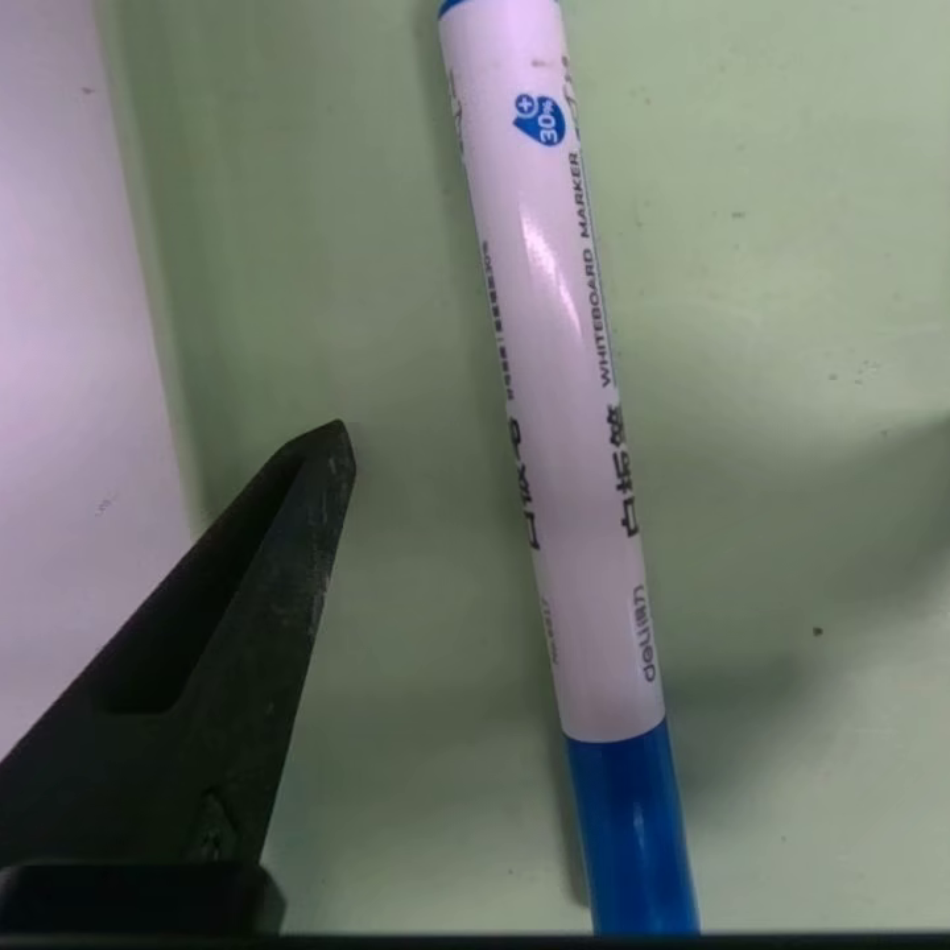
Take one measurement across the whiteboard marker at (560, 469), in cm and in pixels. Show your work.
Physical size ≈ 1.5 cm
Edges: (517, 476), (628, 458)
Apparent size = sqrt((628 - 517)^2 + (476 - 458)^2) = 112 px
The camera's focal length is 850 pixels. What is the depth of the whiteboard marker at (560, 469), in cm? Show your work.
Distance = focal length * physical size / apparent size = 850 * 1.5 / 112 = 11.4 cm
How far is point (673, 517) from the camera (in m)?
0.132
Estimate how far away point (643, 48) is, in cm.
12.3
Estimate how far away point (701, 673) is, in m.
0.136
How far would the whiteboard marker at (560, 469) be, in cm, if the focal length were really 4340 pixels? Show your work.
Distance = focal length * physical size / apparent size = 4340 * 1.5 / 112 = 58.1 cm
